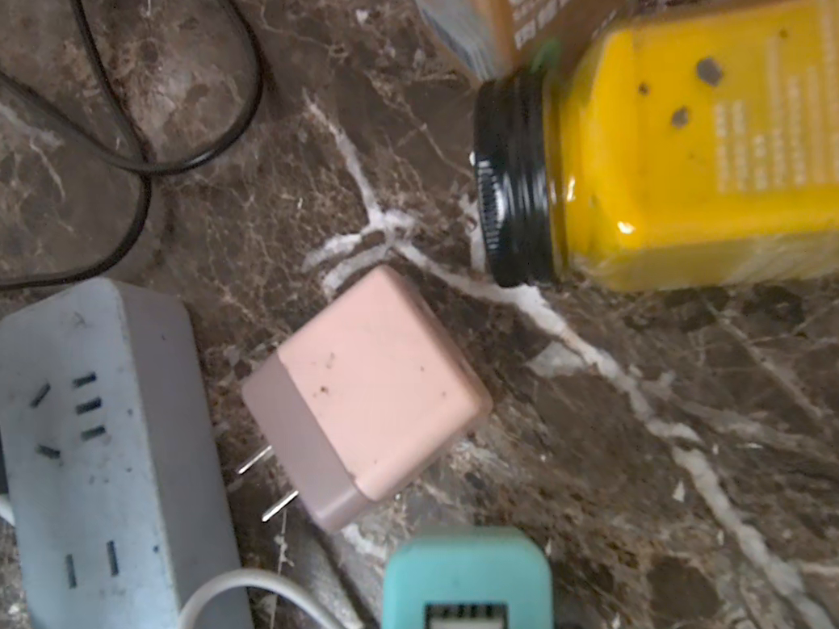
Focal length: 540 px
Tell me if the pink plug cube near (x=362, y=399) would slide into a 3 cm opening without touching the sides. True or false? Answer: false
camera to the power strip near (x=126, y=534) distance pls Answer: 13.1 cm
